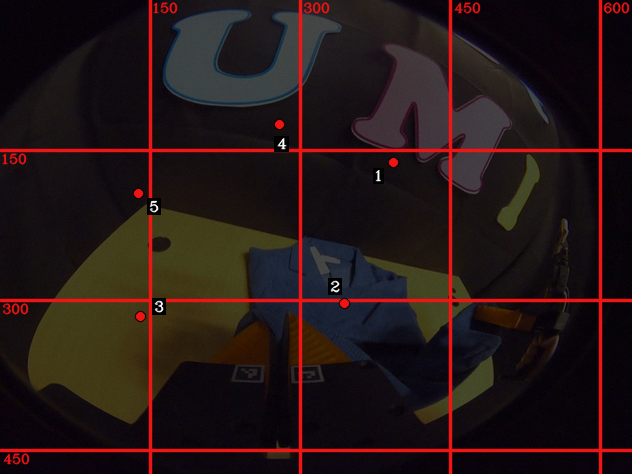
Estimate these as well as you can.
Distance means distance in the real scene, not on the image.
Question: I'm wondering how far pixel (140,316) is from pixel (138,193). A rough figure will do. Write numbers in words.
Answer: Three hundred seventy-seven millimetres.

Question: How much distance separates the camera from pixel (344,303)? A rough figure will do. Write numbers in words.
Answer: Four hundred thirteen millimetres.

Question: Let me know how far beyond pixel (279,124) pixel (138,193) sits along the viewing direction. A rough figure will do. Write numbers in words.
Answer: Seventy-four millimetres.

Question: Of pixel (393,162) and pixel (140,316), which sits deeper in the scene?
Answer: Pixel (393,162).

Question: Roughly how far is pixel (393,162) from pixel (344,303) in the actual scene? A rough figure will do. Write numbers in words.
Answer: Three hundred forty-one millimetres.

